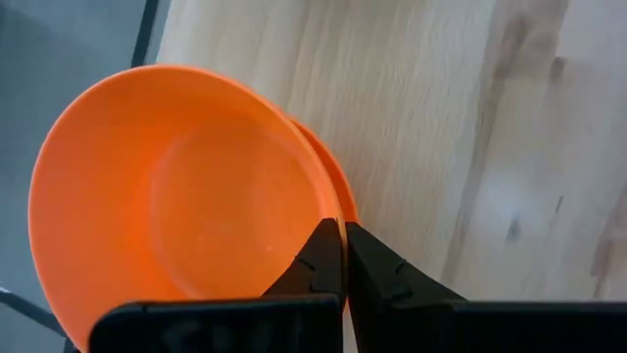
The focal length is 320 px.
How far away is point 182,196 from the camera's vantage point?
151 millimetres

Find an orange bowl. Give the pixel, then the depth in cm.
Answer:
[176,196], 15.1 cm

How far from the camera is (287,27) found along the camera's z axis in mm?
360

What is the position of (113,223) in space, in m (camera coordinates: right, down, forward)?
(-0.094, 0.020, 0.146)

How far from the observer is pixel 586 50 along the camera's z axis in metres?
0.276

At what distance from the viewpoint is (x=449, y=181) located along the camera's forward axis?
0.987ft

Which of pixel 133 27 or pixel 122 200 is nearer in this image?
pixel 122 200

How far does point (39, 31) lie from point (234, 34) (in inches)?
73.73

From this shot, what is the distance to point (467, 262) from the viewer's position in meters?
0.291

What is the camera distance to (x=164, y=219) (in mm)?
153

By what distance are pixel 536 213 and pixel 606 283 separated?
75 millimetres

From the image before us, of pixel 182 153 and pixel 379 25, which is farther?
pixel 379 25

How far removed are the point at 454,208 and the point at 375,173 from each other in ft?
0.265

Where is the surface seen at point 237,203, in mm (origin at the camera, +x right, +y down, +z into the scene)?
(-36, 11, 146)

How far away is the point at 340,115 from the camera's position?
1.102 feet

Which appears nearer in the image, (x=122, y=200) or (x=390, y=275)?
(x=390, y=275)

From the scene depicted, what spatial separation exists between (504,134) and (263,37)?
27.6 cm

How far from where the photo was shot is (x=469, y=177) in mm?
296
